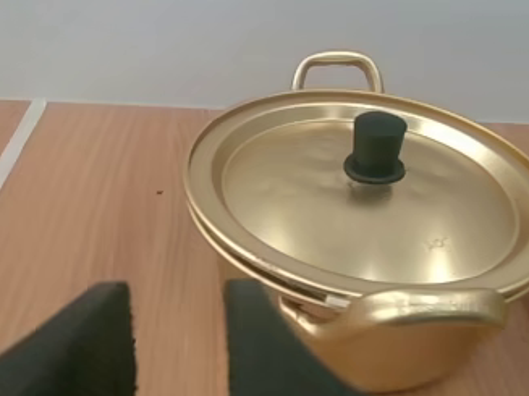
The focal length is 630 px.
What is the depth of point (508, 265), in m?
0.240
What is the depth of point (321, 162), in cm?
29.0
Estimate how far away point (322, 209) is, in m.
0.260
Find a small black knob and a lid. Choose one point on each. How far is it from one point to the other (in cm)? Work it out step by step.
Small black knob: at (374, 165), depth ≈ 27.4 cm
Lid: at (348, 194), depth ≈ 26.7 cm
Gap in the image plane ≈ 1.7 cm
Depth gap = 27.4 - 26.7 = 0.7 cm
Straight-line distance = √(gap in the image plane² + depth gap²) = √(1.7² + 0.7²) = 1.8 cm
